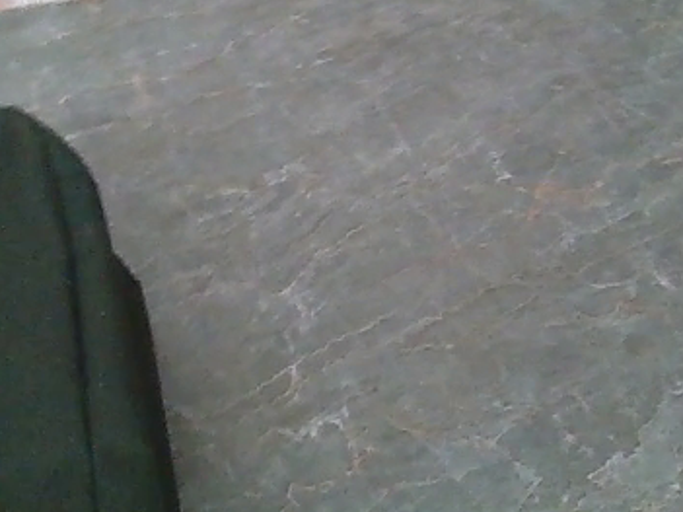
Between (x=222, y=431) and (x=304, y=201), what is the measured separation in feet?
0.46

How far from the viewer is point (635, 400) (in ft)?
1.17

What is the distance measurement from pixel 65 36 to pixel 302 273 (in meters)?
0.27

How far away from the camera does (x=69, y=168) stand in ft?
1.01

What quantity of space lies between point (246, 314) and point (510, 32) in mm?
278

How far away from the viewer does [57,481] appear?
245 millimetres

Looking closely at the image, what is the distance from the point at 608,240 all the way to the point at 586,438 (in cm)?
11.5

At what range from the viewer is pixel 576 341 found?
14.72 inches

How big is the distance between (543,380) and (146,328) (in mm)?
185

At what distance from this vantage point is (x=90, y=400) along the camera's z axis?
0.864 ft

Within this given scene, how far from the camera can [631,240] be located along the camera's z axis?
40.8cm

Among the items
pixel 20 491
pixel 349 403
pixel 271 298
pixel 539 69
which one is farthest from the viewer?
pixel 539 69

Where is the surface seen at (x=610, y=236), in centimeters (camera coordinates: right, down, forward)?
(14.4, -1.1, 41.1)

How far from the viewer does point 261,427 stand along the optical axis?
1.153 ft

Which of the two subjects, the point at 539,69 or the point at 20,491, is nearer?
the point at 20,491

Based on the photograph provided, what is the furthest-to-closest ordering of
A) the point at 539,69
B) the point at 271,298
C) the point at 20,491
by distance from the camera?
the point at 539,69 > the point at 271,298 > the point at 20,491

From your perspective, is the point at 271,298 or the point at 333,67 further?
the point at 333,67

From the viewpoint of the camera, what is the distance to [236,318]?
38.6 cm

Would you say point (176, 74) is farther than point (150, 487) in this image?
Yes

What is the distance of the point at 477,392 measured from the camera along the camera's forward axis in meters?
0.36

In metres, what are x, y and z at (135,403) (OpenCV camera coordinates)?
(-0.072, 0.052, 0.269)

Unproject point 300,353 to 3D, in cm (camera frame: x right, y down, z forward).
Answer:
(-2.0, 4.7, 37.3)

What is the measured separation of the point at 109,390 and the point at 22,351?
3.7cm
